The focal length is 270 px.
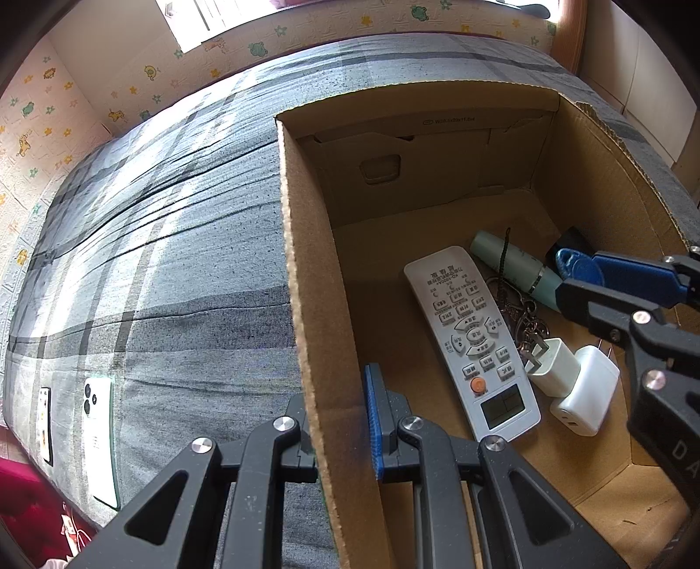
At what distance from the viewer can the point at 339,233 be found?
0.224 meters

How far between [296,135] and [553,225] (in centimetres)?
22.7

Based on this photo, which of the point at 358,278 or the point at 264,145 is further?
the point at 264,145

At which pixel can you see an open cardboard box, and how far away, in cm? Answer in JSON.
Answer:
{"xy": [306, 272], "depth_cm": 9.2}

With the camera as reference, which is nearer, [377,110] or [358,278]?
[377,110]

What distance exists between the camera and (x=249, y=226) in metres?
0.261

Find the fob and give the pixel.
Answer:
(582, 268)

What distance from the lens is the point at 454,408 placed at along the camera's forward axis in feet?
0.502

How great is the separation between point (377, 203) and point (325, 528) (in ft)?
0.806

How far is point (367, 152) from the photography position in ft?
0.545

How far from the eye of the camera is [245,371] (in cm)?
19.3

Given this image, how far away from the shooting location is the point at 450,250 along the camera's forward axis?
0.564 feet

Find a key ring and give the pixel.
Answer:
(525, 315)

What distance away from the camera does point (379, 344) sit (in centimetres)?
18.0

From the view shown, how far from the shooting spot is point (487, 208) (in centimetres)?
20.5

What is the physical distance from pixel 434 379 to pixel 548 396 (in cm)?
8.6

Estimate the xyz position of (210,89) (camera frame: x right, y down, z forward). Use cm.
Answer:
(-41.2, -64.8, 54.7)

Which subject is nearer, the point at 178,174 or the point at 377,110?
the point at 377,110

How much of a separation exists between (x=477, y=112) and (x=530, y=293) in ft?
0.438

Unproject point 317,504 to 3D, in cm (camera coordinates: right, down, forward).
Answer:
(-1.8, 13.1, 13.9)

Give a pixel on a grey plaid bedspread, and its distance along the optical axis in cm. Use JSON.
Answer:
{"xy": [174, 262], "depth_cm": 26.9}
